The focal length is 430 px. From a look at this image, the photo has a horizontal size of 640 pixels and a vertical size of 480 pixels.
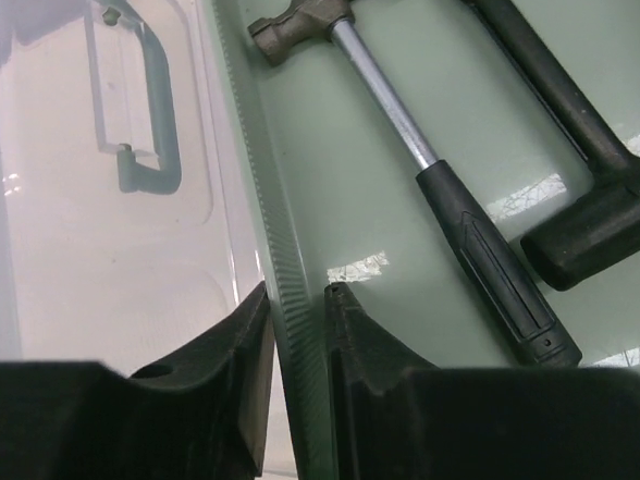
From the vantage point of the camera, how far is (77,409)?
3.4cm

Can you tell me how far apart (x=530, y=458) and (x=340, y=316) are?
3.07 inches

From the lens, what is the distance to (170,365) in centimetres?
7.7

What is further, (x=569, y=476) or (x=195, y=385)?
(x=195, y=385)

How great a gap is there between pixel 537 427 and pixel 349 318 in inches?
2.89

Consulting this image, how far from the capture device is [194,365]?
0.077 metres

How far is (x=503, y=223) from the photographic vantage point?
0.161 m

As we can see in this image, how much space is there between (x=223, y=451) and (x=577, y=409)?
5.7 cm

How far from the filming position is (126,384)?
0.132ft

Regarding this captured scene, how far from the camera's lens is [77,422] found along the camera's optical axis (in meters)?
0.034

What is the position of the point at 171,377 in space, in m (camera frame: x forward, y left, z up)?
(0.069, 0.024, -0.022)

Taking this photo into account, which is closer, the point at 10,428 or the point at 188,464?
the point at 10,428

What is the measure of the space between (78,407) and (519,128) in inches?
6.43

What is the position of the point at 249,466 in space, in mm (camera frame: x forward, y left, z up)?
(94, 16, -50)

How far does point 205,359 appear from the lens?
8.0 centimetres

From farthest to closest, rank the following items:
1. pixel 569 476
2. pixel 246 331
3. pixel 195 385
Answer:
pixel 246 331 → pixel 195 385 → pixel 569 476

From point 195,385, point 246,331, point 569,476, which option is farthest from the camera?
point 246,331

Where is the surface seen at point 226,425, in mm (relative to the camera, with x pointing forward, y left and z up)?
(71, 16, -31)

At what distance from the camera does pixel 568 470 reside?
0.029 meters

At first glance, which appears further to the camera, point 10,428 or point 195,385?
point 195,385

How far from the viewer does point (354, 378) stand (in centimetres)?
6.6

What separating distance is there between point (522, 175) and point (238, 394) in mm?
131

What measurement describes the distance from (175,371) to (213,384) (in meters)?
0.012
